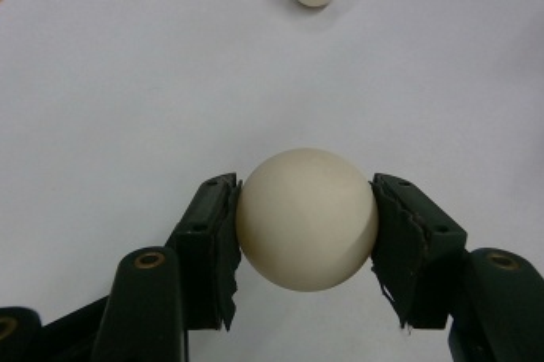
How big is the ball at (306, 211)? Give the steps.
Actual span: about 3.3 cm
Edge pixels: (306, 148), (306, 289)
Span in the image = 289 - 148 = 141 px
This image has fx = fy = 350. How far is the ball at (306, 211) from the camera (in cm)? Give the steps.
Distance from the camera = focal length * actual span / span in the image = 350 * 3.3 / 141 = 8.2 cm
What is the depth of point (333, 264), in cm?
7.5
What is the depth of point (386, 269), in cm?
7.9
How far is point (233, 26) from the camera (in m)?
0.255
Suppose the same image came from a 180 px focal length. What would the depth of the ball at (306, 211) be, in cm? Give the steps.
Distance from the camera = focal length * actual span / span in the image = 180 * 3.3 / 141 = 4.2 cm
